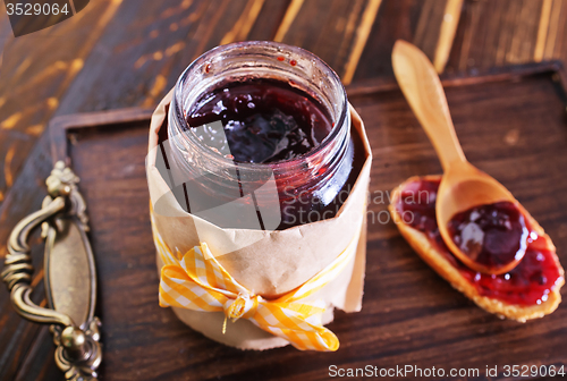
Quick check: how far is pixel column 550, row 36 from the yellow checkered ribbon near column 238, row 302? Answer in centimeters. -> ~31.5 cm
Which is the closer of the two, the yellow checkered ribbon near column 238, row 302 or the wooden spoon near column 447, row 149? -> the yellow checkered ribbon
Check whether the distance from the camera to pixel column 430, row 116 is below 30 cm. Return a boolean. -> false
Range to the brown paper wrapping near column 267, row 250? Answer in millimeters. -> ~286 mm
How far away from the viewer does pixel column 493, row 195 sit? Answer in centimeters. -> ~38.4 cm
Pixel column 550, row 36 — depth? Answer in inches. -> ~20.2 in
